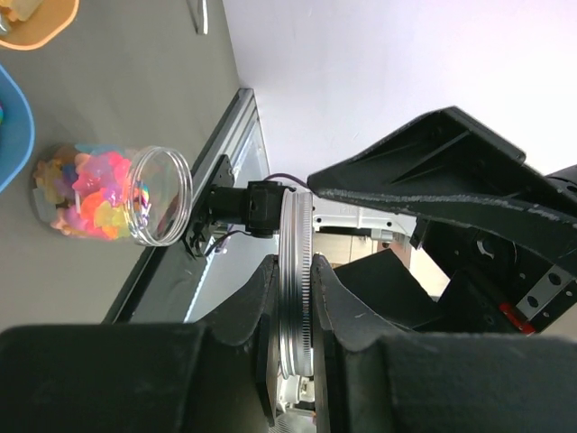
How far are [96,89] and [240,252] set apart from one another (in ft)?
1.609

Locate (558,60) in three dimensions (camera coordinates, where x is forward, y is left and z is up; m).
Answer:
(0.614, -0.467, 0.275)

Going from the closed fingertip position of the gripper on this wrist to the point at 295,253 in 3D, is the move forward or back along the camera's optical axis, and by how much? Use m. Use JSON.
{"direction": "back", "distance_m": 0.019}

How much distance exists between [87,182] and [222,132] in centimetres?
38.7

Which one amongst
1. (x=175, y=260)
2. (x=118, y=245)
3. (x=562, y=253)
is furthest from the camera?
(x=175, y=260)

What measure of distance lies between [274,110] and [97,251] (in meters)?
0.541

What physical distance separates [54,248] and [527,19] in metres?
0.746

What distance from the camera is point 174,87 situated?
0.469 m

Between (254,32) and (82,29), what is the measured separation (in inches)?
16.49

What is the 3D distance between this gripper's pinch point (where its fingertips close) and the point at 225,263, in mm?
566

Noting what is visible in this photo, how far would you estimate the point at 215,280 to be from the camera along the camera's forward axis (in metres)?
0.652

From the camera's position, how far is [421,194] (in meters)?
0.161

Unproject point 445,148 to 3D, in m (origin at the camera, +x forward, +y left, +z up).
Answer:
(0.173, -0.075, 0.034)

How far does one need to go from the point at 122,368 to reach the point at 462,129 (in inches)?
7.29

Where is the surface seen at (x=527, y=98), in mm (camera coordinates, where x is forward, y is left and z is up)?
(671, -452, 228)

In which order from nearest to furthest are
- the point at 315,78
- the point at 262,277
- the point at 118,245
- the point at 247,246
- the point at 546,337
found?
the point at 546,337, the point at 262,277, the point at 118,245, the point at 315,78, the point at 247,246

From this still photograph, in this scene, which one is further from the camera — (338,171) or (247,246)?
(247,246)

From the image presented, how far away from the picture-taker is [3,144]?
0.226 metres

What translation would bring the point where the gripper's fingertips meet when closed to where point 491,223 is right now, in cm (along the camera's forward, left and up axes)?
(0.2, -8.5, 1.6)

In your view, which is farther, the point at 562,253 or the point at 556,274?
the point at 556,274

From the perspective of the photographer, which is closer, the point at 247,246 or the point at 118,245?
the point at 118,245

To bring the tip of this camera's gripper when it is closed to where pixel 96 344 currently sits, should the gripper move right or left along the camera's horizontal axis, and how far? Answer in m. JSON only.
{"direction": "left", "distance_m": 0.020}

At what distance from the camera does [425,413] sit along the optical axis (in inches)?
1.15

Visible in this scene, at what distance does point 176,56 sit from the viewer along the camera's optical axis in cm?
46.5

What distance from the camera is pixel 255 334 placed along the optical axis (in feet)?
0.233

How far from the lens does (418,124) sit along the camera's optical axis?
0.185 m

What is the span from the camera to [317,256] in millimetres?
138
